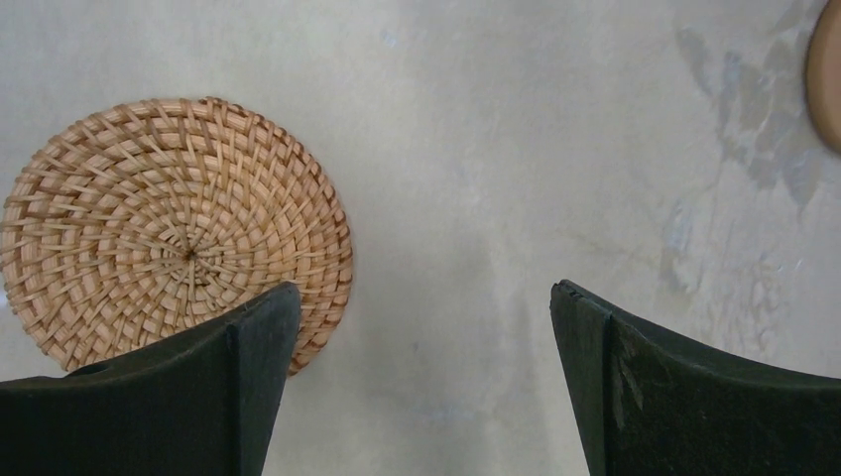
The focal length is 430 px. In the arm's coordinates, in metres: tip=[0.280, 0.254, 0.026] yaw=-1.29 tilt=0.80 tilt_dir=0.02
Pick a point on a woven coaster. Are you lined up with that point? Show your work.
Woven coaster: at (174, 208)
Spot straight below the gripper: (411, 277)
Gap right in the image ≈ -0.081 m
Gap up in the image ≈ 0.029 m
Image right, in the arm's axes = (cos(yaw), sin(yaw)) = (cos(-1.29), sin(-1.29)) = (0.277, -0.961)
Image up, in the arm's axes = (-sin(yaw), cos(yaw)) = (0.961, 0.277)
Move = gap right × image right + gap up × image up = -0.081 × (0.277, -0.961) + 0.029 × (0.961, 0.277) = (0.005, 0.086) m
Goal = tip + move = (0.280, 0.254) + (0.005, 0.086) = (0.285, 0.340) m
Distance to move = √(0.005² + 0.086²) = 0.086 m
Lined up (within 0.02 m)? 0.086 ≥ 0.02, so no
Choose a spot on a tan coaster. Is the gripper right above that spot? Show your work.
Tan coaster: at (821, 71)
Spot straight below the gripper: (411, 277)
Gap right in the image ≈ 0.193 m
Gap up in the image ≈ 0.088 m
Image right, in the arm's axes = (cos(yaw), sin(yaw)) = (cos(-1.29), sin(-1.29)) = (0.277, -0.961)
Image up, in the arm's axes = (-sin(yaw), cos(yaw)) = (0.961, 0.277)
Move = gap right × image right + gap up × image up = 0.193 × (0.277, -0.961) + 0.088 × (0.961, 0.277) = (0.138, -0.161) m
Goal = tip + move = (0.280, 0.254) + (0.138, -0.161) = (0.418, 0.093) m
Distance to move = √(0.138² + (-0.161)²) = 0.212 m
Lined up (within 0.02 m)? 0.212 ≥ 0.02, so no
